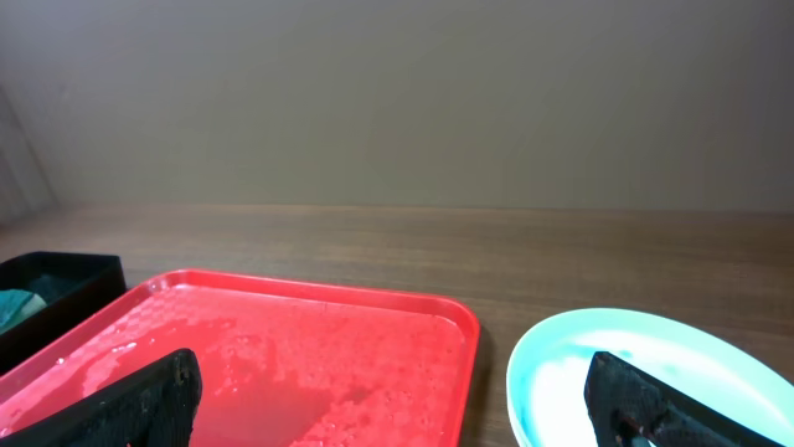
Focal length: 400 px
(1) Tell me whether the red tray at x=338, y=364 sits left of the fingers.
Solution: Yes
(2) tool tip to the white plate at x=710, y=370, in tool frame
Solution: Right 22.9 cm, down 14.7 cm, forward 14.8 cm
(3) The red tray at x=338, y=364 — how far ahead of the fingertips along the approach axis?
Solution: Roughly 19.3 cm
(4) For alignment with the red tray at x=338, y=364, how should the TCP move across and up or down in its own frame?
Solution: Left 4.9 cm, down 18.5 cm
